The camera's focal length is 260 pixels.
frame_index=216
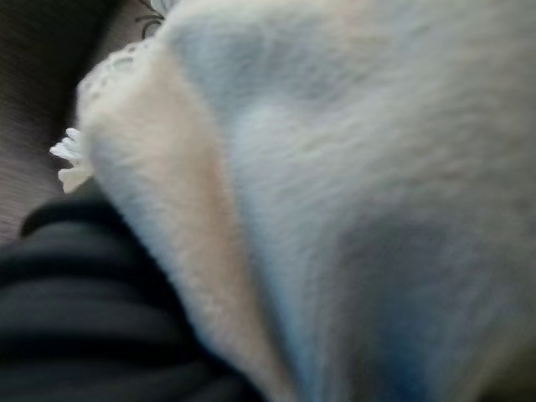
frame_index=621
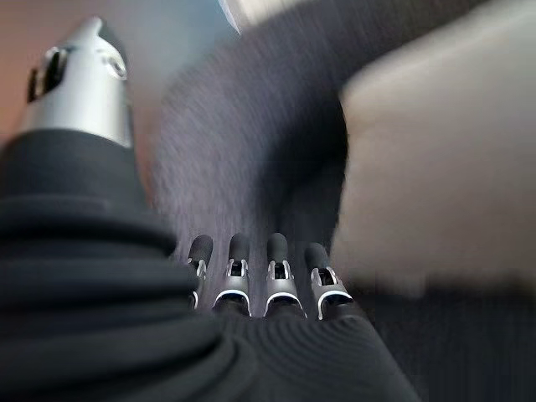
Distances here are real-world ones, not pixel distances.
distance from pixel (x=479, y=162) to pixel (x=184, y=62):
61.5 cm
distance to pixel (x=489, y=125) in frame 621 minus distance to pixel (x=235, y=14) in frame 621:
-34.7 cm
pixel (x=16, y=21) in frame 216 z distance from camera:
50.1 cm
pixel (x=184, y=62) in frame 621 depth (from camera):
65.4 cm
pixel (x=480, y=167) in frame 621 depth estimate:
28.1 cm
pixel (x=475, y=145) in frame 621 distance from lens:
28.7 cm
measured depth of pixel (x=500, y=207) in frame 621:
27.0 cm
